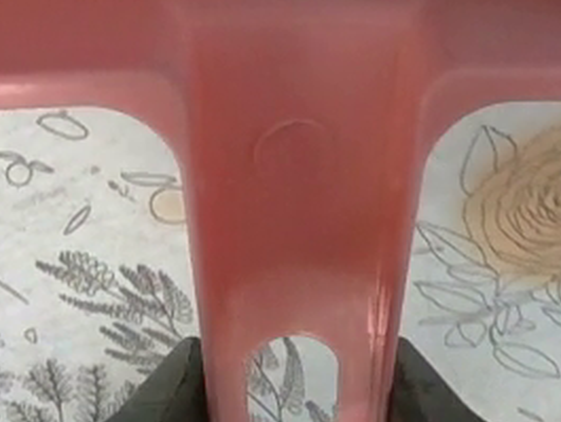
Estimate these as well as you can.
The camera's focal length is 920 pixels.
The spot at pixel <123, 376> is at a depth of 20.6 cm.
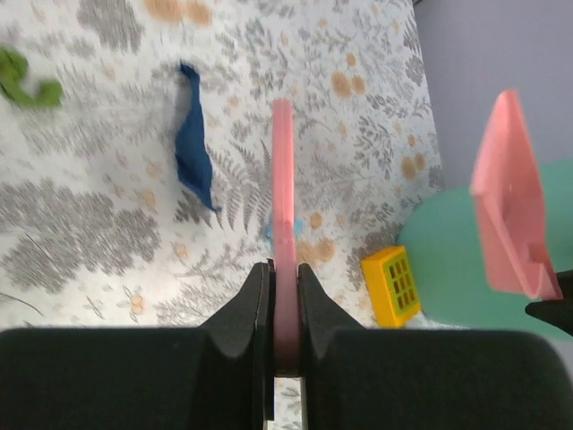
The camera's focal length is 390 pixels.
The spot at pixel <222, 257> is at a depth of 39.9 cm.
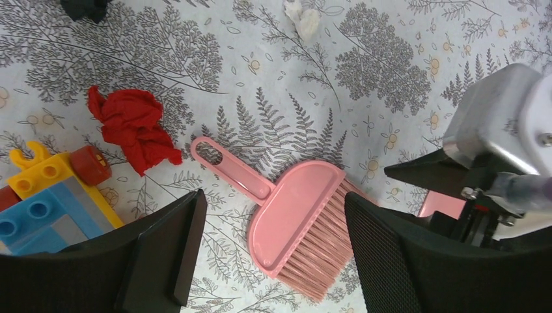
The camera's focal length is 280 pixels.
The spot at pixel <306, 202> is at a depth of 26.6 cm.
